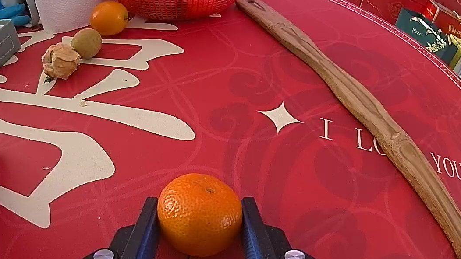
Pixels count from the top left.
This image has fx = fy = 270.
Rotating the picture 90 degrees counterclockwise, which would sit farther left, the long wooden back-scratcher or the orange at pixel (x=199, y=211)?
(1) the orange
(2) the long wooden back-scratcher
(2) the long wooden back-scratcher
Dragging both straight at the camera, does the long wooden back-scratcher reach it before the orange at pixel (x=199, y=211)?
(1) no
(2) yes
(1) no
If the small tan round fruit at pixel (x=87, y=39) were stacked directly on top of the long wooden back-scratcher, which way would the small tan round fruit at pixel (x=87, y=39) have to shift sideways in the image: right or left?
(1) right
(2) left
(1) right
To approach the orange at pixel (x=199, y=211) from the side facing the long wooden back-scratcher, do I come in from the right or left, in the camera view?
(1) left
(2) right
(2) right
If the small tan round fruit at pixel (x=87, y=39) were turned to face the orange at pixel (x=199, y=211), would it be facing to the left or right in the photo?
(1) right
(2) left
(1) right
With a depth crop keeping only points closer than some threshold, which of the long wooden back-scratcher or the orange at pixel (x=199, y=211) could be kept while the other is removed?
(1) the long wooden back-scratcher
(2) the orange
(2) the orange
